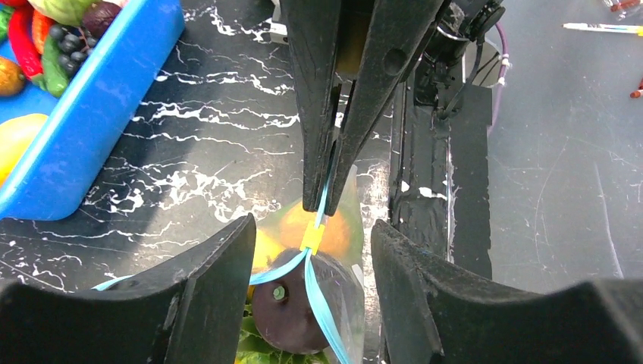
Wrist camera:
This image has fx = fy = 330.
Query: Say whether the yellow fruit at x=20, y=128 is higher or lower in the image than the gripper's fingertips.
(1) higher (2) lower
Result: (1)
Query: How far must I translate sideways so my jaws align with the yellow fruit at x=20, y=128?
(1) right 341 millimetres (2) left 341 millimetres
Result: (2)
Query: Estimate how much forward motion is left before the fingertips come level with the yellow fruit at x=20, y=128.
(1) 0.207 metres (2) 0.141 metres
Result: (1)
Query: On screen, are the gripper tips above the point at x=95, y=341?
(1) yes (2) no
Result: (1)
